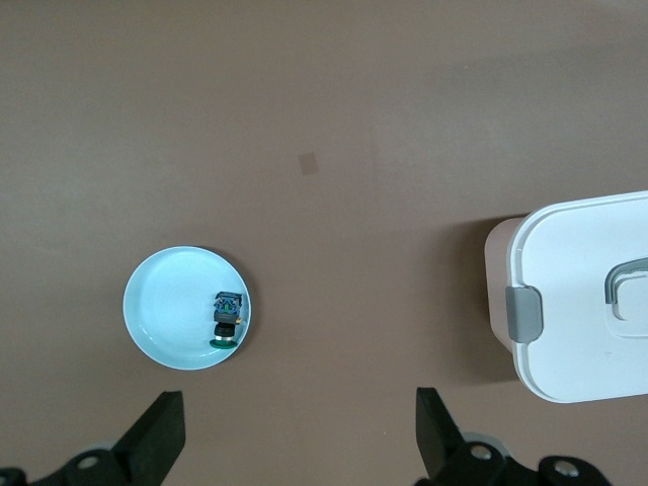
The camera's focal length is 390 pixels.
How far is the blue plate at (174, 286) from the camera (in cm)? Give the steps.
Physical span ≈ 18.4 cm
Edge pixels: (187, 246), (187, 369)
Span in pixels = 369 - 246 = 123 px
Distance = focal length · physical span / span in pixels = 390 · 18.4 / 123 = 58.3 cm
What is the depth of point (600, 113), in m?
0.572
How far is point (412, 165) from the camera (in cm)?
57.4
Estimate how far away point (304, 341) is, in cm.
60.0
